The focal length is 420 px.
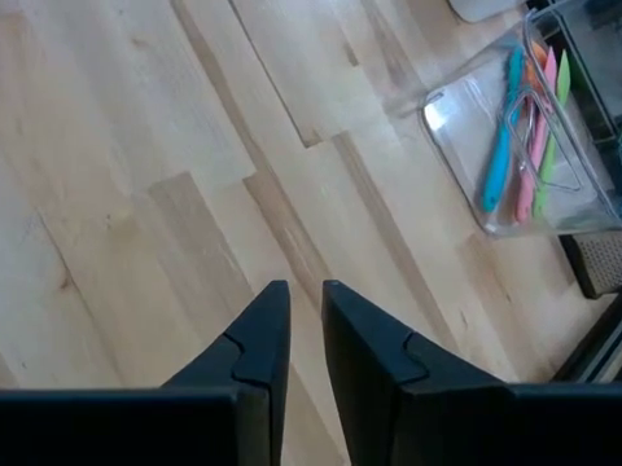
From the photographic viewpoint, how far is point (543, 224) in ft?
1.248

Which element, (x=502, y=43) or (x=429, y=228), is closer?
(x=429, y=228)

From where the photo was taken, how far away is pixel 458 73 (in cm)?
40.9

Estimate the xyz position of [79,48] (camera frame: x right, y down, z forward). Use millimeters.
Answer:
(-138, -111, 240)

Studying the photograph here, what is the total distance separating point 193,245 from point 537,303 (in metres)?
0.322

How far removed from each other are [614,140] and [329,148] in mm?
368

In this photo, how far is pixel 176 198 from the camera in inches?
10.01

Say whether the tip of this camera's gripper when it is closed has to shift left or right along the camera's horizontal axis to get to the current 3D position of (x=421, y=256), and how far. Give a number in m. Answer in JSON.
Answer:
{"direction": "right", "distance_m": 0.086}

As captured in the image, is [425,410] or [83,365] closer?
[425,410]

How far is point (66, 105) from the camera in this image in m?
0.231

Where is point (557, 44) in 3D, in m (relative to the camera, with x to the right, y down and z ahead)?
(0.271, -0.208, 0.486)

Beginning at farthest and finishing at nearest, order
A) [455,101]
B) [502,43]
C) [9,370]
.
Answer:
1. [502,43]
2. [455,101]
3. [9,370]

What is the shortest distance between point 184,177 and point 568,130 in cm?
24.7

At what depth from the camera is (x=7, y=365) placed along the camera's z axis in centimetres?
19.6

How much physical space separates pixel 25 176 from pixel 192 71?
0.403 ft

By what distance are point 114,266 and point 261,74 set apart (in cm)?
16.8

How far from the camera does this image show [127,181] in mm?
241

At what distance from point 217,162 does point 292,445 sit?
0.186 meters

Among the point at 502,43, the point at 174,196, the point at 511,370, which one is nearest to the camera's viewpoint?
the point at 174,196

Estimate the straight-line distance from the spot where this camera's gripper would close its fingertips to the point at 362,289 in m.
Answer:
0.206

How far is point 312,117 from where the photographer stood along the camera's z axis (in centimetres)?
31.6

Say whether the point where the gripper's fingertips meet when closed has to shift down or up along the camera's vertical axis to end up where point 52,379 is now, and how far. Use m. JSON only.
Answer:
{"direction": "down", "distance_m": 0.058}

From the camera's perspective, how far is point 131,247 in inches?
9.29

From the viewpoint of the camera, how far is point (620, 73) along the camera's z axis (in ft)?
1.583

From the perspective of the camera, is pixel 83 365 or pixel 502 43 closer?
pixel 83 365

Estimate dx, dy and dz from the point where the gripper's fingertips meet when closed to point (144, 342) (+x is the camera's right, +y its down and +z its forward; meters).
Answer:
(-0.094, 0.044, 0.121)

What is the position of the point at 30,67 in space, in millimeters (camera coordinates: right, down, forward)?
(-159, -94, 224)
